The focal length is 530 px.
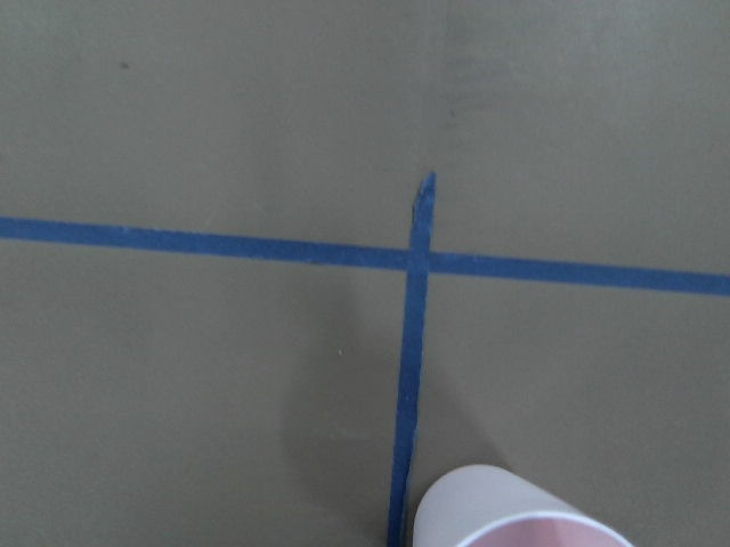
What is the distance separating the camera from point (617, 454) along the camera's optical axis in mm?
242

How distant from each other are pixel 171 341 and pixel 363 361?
0.087 meters

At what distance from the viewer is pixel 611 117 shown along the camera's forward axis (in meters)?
0.250

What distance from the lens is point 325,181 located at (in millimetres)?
245

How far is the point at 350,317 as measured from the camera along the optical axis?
242mm

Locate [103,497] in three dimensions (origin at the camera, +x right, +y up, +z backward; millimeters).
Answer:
(-117, -98, -235)

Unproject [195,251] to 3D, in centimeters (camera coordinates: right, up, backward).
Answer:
(-7.7, 1.2, -24.2)

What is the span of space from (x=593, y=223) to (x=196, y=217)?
0.602 feet

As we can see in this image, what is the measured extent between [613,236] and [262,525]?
0.207 m

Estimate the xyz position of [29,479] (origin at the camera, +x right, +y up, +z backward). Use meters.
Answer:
(-0.150, -0.090, -0.235)

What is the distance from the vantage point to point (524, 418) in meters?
0.241

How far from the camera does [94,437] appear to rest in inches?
9.31

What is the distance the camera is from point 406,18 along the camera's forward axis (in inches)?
9.85

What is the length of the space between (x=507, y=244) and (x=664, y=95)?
0.105 metres

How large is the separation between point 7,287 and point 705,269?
321mm

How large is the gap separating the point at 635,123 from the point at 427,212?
0.108 metres

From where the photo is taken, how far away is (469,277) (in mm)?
244

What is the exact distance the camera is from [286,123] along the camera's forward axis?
0.246 m
